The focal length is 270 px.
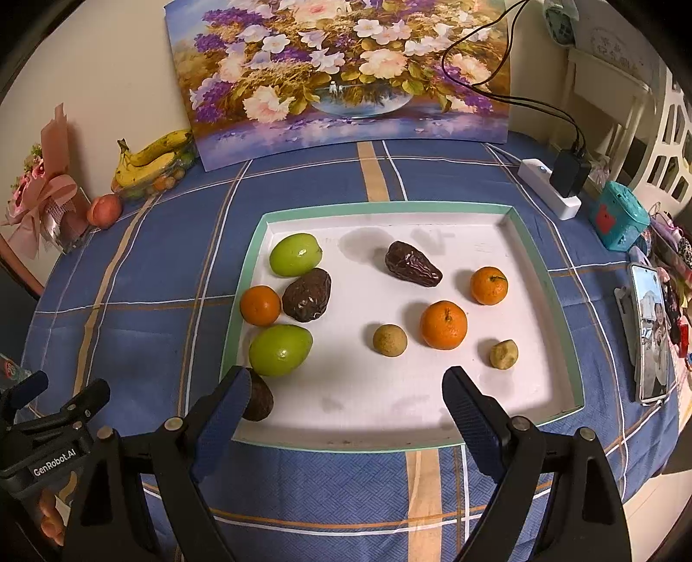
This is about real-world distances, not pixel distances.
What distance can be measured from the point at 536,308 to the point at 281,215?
0.937 feet

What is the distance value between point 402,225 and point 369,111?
242 millimetres

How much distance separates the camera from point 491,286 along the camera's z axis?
0.667 ft

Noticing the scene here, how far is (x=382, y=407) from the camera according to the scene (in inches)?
7.43

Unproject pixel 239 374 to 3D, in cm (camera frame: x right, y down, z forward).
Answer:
(-4.2, 3.1, 9.8)

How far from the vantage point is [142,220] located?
14.65 inches

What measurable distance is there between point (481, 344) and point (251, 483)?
8.77 inches

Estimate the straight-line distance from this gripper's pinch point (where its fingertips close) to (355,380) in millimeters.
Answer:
79

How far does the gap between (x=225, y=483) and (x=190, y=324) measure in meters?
0.16

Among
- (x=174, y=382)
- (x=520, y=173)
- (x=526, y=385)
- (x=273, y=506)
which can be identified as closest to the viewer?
(x=273, y=506)

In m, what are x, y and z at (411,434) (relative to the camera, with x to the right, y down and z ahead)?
(0.050, 0.103, 0.175)

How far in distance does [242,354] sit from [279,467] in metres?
0.10

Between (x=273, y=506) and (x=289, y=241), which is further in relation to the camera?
(x=289, y=241)

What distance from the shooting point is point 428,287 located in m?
0.24

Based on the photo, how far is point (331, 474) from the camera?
16.6cm

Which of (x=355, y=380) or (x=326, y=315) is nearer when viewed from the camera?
(x=355, y=380)

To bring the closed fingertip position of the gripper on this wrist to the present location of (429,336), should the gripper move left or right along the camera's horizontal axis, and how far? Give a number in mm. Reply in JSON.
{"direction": "right", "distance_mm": 63}

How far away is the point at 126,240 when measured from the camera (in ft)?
1.14

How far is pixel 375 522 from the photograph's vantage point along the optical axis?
141 mm

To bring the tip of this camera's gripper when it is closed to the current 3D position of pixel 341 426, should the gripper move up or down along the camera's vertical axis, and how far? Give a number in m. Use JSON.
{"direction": "down", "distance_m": 0.062}

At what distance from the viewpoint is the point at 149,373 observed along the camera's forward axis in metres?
0.22

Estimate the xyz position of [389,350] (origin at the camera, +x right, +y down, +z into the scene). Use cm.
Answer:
(3.4, 4.1, 19.7)

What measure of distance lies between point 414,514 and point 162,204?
0.57 m

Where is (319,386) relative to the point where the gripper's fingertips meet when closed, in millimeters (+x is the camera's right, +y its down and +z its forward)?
(-21, 35, 73)

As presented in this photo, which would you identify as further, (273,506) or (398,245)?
(398,245)

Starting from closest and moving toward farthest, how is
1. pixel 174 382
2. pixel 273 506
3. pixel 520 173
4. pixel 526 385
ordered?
pixel 273 506 < pixel 526 385 < pixel 174 382 < pixel 520 173

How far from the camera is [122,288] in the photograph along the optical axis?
0.948 feet
